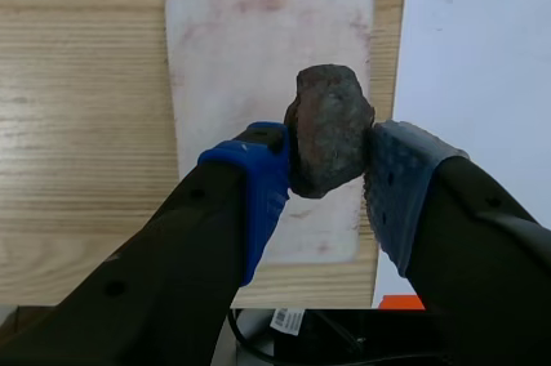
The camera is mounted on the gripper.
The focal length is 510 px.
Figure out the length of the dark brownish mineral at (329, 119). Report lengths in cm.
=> 3.2 centimeters
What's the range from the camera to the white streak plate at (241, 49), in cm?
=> 15.1 centimeters
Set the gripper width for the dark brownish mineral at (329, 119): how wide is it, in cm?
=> 2.1 centimeters
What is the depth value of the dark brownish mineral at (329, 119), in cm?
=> 12.6 centimeters
